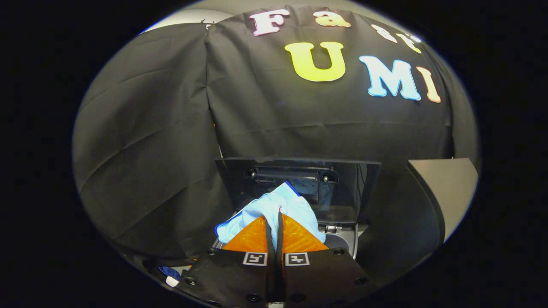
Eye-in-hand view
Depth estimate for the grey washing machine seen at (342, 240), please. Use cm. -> About 24.9 cm from the camera.
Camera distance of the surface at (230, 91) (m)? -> Close to 0.618 m.
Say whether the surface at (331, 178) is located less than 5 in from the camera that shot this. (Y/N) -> N
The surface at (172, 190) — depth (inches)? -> The surface at (172, 190) sits about 20.7 in away.
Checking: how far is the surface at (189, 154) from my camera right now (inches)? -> Roughly 23.1 in.
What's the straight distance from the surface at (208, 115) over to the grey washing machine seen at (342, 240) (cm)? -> I get 81.6 cm.
